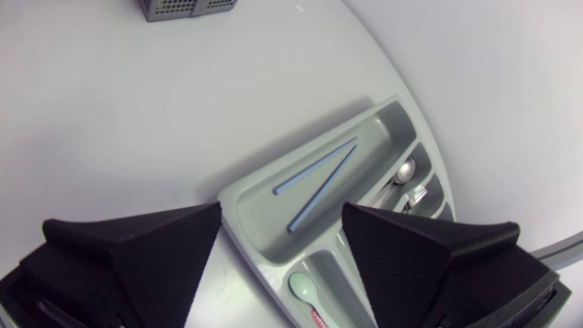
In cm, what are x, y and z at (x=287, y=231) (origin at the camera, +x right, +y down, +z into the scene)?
(-0.4, 7.1, 24.2)

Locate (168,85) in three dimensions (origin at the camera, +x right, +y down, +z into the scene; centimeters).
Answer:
(-13.2, -8.3, 21.7)

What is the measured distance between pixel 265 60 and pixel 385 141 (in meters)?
0.253

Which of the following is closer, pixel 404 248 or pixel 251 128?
pixel 404 248

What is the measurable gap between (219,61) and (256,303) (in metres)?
0.277

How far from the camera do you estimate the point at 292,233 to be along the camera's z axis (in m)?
0.243

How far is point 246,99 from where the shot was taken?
269mm

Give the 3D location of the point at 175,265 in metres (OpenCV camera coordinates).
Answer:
(-0.040, 0.036, 0.070)

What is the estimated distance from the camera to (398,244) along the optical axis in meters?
0.066

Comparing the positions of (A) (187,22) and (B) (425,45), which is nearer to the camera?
(A) (187,22)

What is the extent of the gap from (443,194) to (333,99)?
271mm

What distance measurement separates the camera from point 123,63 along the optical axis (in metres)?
0.192

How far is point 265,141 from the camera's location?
10.46 inches

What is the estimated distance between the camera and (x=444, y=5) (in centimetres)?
41.3

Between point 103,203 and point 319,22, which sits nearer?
point 103,203

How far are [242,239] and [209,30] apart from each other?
27.0cm

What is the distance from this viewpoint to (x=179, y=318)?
7.1 centimetres

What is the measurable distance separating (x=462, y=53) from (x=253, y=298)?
68.3cm

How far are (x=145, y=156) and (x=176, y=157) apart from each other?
3.1 cm

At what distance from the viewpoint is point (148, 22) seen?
22.1 cm

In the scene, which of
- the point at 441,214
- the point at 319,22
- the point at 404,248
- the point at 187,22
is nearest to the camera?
the point at 404,248

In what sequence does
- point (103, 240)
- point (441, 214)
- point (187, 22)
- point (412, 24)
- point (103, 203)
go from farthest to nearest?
point (412, 24) → point (441, 214) → point (187, 22) → point (103, 203) → point (103, 240)

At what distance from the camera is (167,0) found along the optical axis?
20.3 cm
